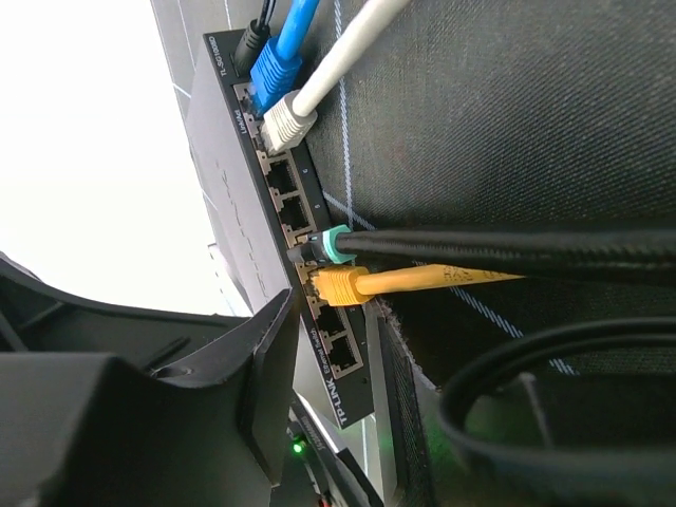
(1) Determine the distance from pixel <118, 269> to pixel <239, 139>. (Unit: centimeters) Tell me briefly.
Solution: Close to 42 centimetres.
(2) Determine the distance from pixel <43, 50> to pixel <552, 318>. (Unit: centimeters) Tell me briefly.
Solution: Close to 47 centimetres.
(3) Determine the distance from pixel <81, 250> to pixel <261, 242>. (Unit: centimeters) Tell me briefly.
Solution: Close to 40 centimetres.
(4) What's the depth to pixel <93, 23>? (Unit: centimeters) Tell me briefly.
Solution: Approximately 38 centimetres.
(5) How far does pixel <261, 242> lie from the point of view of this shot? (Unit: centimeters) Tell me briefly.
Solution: Maybe 17 centimetres.
